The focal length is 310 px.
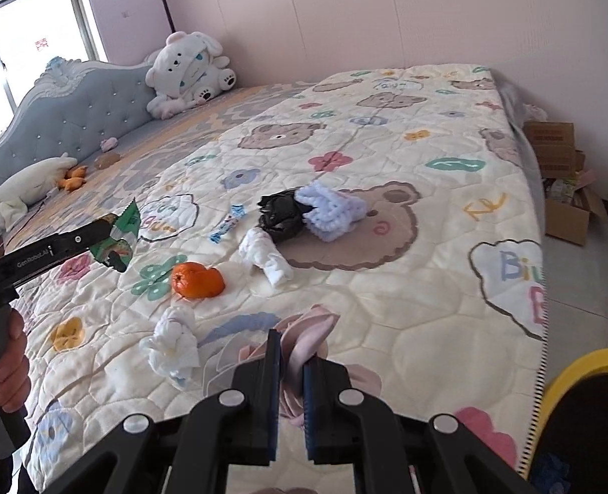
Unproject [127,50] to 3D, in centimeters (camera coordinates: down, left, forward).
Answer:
(-152.5, 131.7, 170.2)

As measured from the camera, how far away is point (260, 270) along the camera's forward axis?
358 mm

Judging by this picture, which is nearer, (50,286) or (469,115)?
(50,286)

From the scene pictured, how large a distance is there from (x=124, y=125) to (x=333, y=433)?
228.6 centimetres

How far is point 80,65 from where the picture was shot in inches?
54.98

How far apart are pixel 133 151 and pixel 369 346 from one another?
1498 millimetres

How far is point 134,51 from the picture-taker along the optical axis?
1.751 metres

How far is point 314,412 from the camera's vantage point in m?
0.075

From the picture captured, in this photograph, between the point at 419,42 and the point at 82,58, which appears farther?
the point at 82,58

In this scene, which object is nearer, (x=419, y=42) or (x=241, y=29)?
(x=419, y=42)

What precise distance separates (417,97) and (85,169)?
152.8 centimetres

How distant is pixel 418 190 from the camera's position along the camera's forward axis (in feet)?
1.403

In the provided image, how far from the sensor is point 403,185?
17.46 inches

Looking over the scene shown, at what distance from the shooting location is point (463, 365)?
0.697ft

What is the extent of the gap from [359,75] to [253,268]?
1387 mm

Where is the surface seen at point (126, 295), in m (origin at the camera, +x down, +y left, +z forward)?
(0.066, 0.245, 0.370)

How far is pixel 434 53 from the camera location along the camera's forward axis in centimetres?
121.8

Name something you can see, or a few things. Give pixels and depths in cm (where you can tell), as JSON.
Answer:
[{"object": "white wad", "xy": [174, 345], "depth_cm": 24.7}, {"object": "white plush toy", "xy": [189, 68], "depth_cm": 174.9}, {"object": "blue candy wrapper", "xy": [229, 223], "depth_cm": 43.9}, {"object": "black bag", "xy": [281, 213], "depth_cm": 37.0}, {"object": "crumpled pink cloth", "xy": [311, 335]}]
